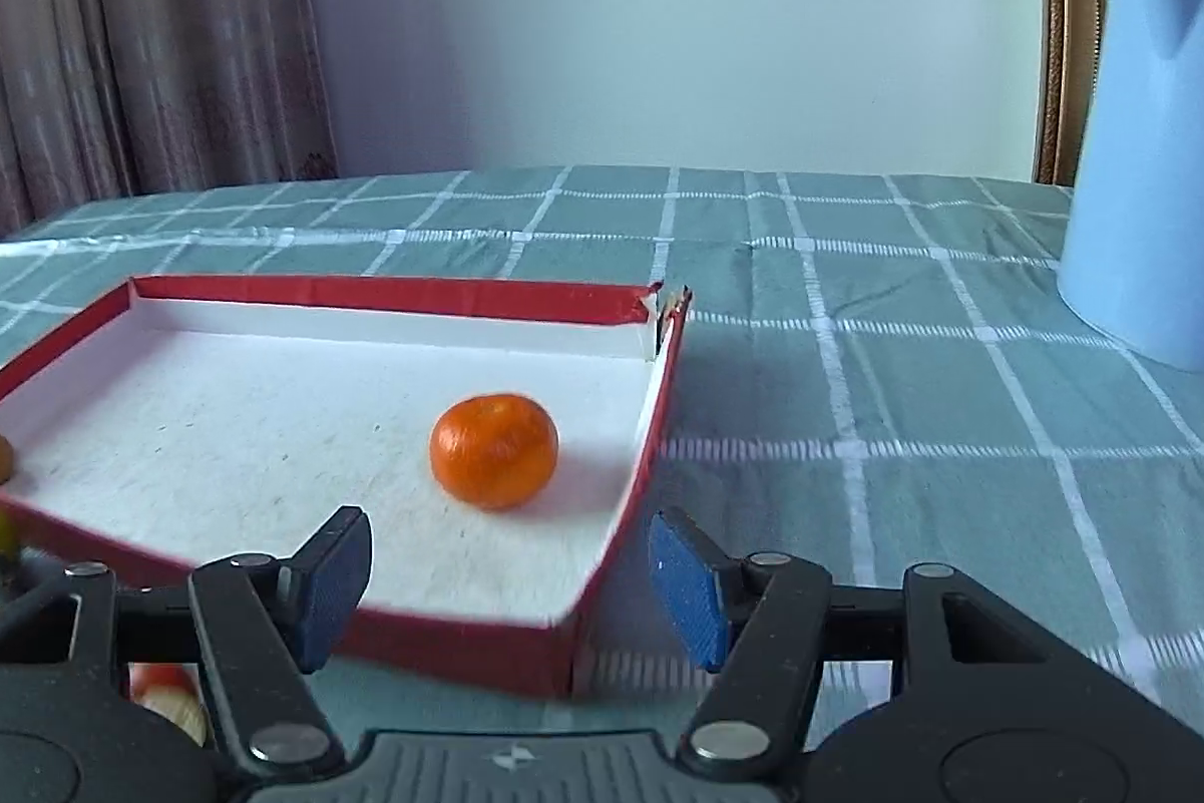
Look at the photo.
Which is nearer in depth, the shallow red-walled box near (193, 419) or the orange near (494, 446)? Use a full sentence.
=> For the shallow red-walled box near (193, 419) versus the orange near (494, 446), closer to the camera is the orange.
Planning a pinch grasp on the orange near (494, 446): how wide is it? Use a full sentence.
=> The breadth of the orange near (494, 446) is about 0.044 m.
